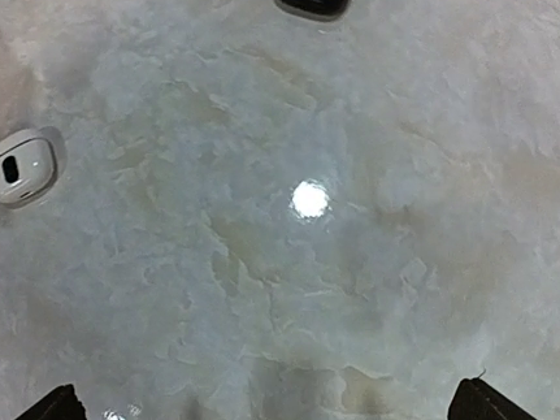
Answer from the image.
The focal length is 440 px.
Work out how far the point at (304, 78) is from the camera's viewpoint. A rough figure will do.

Maybe 11 inches.

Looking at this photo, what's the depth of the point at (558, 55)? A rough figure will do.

Its depth is about 11 inches.

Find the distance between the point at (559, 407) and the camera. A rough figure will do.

Looks like 9 inches.

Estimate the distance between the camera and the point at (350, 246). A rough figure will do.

Roughly 10 inches from the viewpoint.

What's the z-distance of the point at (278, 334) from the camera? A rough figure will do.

Somewhere near 10 inches.

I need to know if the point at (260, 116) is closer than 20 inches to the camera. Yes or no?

Yes.

